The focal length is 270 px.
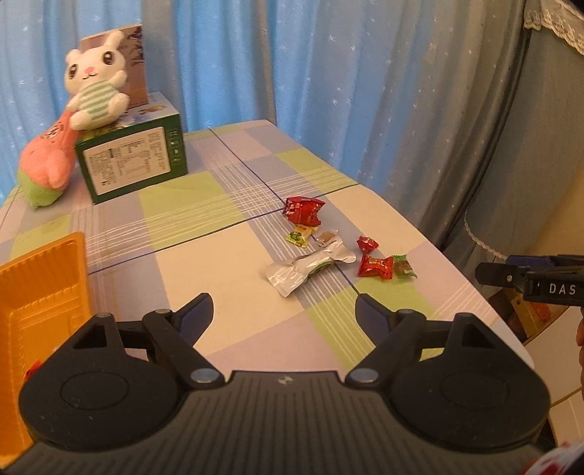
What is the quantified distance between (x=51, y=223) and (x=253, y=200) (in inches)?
15.81

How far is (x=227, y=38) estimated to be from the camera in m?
0.627

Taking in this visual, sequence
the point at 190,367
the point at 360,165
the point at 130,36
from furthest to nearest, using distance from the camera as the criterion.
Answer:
the point at 360,165
the point at 130,36
the point at 190,367

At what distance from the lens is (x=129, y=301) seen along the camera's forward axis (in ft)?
0.970

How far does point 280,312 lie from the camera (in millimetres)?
306

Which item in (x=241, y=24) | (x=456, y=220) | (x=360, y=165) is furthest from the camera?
(x=456, y=220)

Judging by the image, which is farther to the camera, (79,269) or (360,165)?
(360,165)

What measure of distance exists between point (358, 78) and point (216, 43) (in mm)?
453

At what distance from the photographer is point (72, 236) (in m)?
0.278

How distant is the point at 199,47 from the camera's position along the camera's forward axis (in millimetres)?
619

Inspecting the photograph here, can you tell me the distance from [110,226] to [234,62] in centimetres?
58.3

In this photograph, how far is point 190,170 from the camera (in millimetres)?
519

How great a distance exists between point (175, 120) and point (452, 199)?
1267 mm

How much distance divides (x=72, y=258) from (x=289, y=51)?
747 millimetres

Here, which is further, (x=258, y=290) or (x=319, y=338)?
(x=258, y=290)

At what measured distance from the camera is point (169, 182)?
1.581 feet

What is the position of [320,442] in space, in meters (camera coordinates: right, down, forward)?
(0.007, 0.040, 0.040)

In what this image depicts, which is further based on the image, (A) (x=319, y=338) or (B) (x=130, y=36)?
(B) (x=130, y=36)

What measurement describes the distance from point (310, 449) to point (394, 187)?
4.009ft

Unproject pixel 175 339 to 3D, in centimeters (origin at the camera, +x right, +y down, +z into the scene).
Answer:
(-3.4, 3.4, 7.6)

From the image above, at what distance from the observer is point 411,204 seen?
114.8 centimetres

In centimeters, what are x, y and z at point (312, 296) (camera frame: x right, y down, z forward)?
(3.3, 7.8, 32.5)

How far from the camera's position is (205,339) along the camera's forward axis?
273mm
